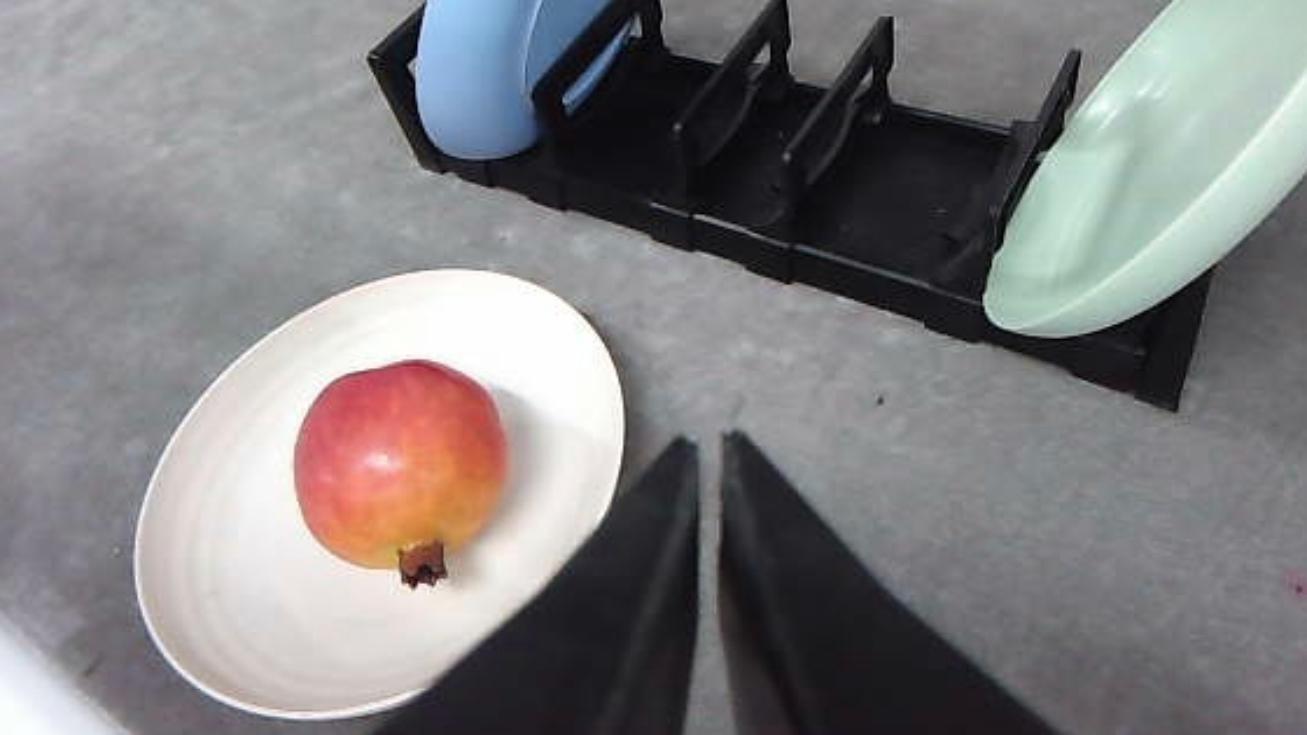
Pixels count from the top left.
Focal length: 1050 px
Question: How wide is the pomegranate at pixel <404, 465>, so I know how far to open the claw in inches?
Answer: about 3.1 inches

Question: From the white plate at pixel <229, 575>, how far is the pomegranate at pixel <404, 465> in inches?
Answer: about 4.1 inches

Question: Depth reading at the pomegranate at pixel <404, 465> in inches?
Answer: about 15.0 inches

